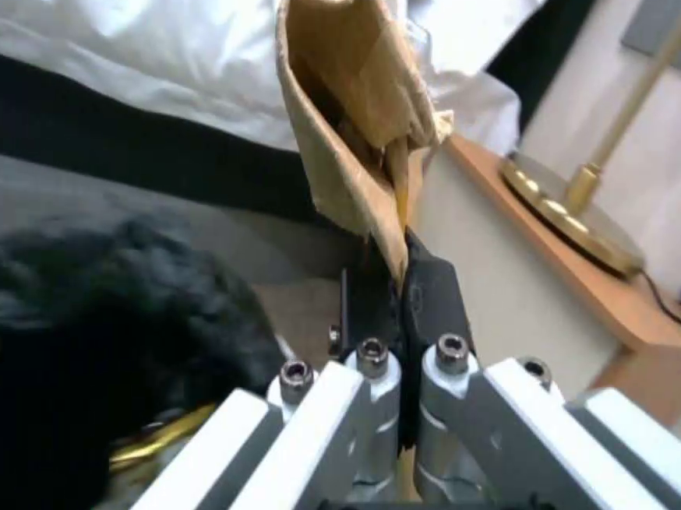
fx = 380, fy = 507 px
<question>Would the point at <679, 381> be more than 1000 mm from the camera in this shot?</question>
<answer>Nope.</answer>
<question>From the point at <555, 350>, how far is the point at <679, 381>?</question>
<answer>~192 mm.</answer>
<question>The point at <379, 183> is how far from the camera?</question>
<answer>~123 mm.</answer>
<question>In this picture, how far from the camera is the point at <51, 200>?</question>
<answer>~535 mm.</answer>
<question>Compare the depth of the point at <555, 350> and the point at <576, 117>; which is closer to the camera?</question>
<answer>The point at <555, 350>.</answer>
